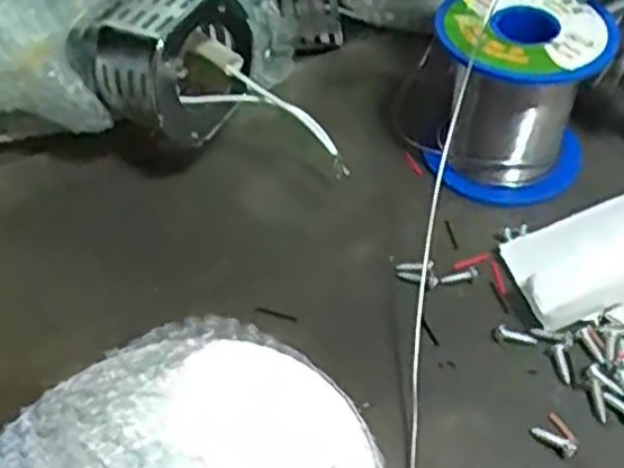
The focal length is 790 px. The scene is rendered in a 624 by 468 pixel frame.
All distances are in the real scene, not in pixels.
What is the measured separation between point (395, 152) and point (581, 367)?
0.443 feet

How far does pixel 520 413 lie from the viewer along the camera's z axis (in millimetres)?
247

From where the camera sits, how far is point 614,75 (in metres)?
0.36

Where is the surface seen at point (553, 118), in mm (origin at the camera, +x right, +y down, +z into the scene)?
(95, -46, 311)

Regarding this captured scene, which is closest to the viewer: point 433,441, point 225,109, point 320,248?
point 433,441

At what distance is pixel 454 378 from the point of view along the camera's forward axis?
10.17 inches

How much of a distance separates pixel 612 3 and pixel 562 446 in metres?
0.18

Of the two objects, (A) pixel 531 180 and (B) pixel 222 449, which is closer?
(B) pixel 222 449

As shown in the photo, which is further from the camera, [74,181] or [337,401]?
[74,181]

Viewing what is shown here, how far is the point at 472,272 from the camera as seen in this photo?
0.29m

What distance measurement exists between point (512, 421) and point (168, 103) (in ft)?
0.57

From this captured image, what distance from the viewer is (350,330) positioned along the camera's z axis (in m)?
0.28

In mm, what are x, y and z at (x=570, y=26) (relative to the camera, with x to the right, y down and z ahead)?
(97, -78, 295)

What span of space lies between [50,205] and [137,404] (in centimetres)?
13.9

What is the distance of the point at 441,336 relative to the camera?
0.27 metres

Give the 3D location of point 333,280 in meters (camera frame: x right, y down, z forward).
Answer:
(0.008, 0.017, 0.288)

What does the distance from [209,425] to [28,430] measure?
57mm

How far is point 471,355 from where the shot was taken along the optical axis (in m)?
0.27

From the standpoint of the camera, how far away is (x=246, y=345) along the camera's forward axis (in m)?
0.25

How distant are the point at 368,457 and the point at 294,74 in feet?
0.72

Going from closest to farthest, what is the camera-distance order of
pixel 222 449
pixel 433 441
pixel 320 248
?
pixel 222 449
pixel 433 441
pixel 320 248

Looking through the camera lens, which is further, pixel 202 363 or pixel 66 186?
pixel 66 186

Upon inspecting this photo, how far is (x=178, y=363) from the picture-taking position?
0.816 ft
